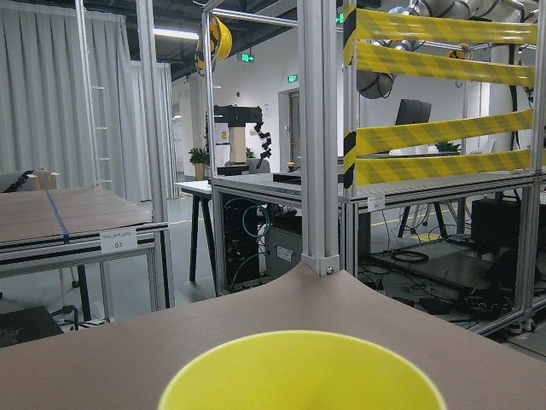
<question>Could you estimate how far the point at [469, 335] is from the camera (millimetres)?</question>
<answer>324 millimetres.</answer>
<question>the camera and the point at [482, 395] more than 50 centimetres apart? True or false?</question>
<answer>False.</answer>
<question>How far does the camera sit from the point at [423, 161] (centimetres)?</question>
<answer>151.5 centimetres.</answer>
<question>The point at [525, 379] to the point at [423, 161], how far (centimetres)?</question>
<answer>134.9 centimetres.</answer>
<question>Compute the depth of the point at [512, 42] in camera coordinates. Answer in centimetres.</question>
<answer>173.4 centimetres.</answer>
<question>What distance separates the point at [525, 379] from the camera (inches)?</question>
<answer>10.3 inches.</answer>
